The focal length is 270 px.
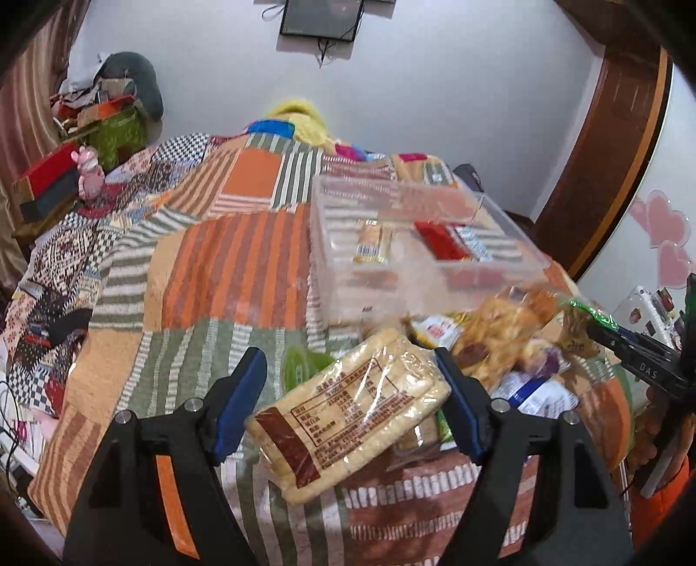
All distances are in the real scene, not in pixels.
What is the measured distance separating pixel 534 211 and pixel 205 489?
2639 mm

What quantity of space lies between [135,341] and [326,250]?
0.785 ft

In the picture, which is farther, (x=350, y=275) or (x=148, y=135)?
(x=148, y=135)

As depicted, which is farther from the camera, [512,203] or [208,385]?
[512,203]

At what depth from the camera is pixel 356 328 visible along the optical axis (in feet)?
0.790

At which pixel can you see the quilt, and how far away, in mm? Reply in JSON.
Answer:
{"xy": [244, 265], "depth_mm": 273}

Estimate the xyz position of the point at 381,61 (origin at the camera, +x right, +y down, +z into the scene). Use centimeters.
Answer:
(18.0, -122.3, 110.3)

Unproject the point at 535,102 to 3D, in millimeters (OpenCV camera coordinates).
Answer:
(1330, -1276, 1225)

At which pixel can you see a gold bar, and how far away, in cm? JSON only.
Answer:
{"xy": [373, 241], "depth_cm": 29.3}

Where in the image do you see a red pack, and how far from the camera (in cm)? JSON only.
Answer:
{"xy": [440, 239], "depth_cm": 32.1}

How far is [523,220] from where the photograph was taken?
2007mm

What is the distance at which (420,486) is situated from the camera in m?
0.138

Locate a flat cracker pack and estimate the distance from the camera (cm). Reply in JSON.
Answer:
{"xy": [348, 412], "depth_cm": 7.9}

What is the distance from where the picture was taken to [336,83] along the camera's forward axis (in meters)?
1.194

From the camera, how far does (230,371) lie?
7.64 inches

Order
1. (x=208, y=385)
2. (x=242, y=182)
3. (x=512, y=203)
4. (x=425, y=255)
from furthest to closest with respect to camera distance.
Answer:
(x=512, y=203)
(x=242, y=182)
(x=425, y=255)
(x=208, y=385)

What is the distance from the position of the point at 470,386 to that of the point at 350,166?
61.9 cm

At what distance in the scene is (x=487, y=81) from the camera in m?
1.162

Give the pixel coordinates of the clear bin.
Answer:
[418, 235]

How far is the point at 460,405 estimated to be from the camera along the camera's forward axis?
7.3 cm

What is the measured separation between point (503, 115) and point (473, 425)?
201.2 cm

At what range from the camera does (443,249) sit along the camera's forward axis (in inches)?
12.45
